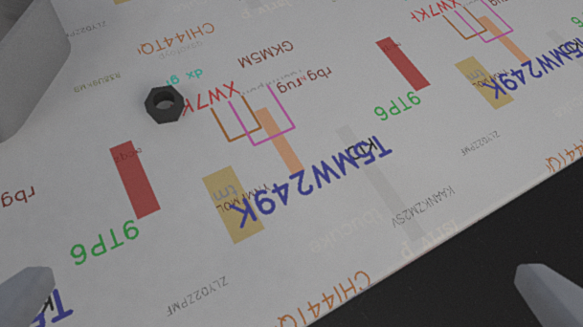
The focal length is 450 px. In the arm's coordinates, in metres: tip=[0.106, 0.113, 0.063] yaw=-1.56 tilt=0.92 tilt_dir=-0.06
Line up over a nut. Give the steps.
Nut: pixel (162, 97)
Spot straight below the gripper: (263, 322)
Error right in the image: about -0.051 m
Error up in the image: about 0.100 m
Image right, in the arm's axes = (cos(yaw), sin(yaw)) = (cos(-1.56), sin(-1.56)) = (0.011, -1.000)
Image up, in the arm's axes = (-sin(yaw), cos(yaw)) = (1.000, 0.011)
Move = error right * image right + error up * image up = -0.051 * (0.011, -1.000) + 0.100 * (1.000, 0.011) = (0.099, 0.052) m
Target = tip + move = (0.106, 0.113) + (0.099, 0.052) = (0.205, 0.165) m
Distance to move = sqrt(0.099^2 + 0.052^2) = 0.112 m
Lined up to begin with (within 0.02 m)? 0.112 >= 0.02, so no
